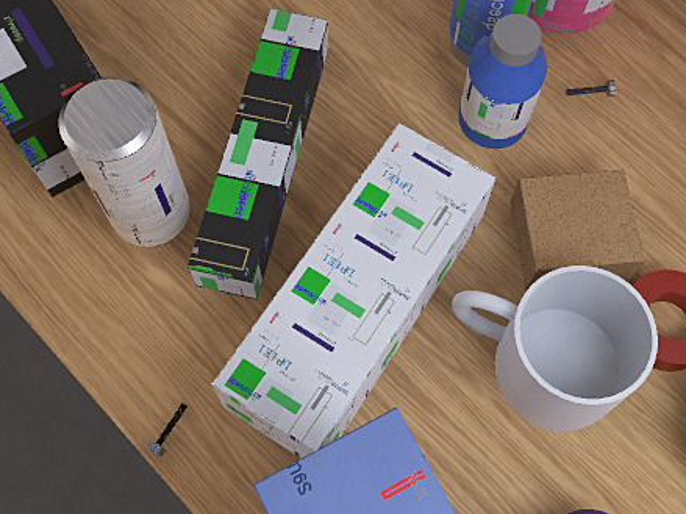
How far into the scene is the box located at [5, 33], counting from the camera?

In camera coordinates, the box located at [5, 33] has a depth of 23.4 inches.

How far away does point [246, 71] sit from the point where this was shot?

From where the picture was taken, point [246, 71] is about 27.2 inches away.

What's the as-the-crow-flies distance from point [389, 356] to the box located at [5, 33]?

A string stretched from point [389, 356] to the box located at [5, 33] would measure 12.3 inches.

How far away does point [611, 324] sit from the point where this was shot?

Along the camera's viewing axis, point [611, 324] is 23.5 inches out.

